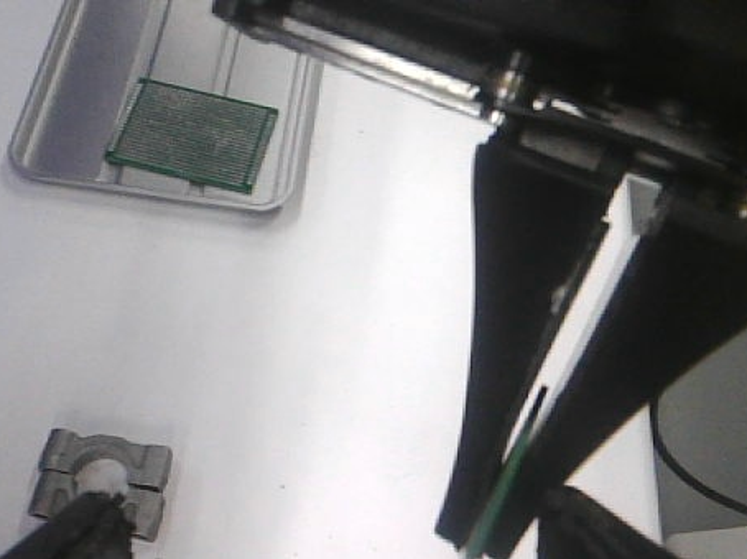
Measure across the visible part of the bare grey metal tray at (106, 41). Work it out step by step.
Physical span ≈ 15.3 cm
Opposite edges: (35, 77), (314, 119)
Span in the image = √((314 − 35)² + (119 − 77)²) = 282 px
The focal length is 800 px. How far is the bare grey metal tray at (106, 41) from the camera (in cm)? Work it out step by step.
Depth = focal length × physical span ÷ span in the image = 800 × 15.3 ÷ 282 = 43.4 cm
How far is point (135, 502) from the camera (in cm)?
33.5
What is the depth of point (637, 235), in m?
0.124
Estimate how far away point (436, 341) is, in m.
0.392
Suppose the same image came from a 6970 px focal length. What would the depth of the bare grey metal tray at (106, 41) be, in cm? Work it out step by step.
Depth = focal length × physical span ÷ span in the image = 6970 × 15.3 ÷ 282 = 378.2 cm
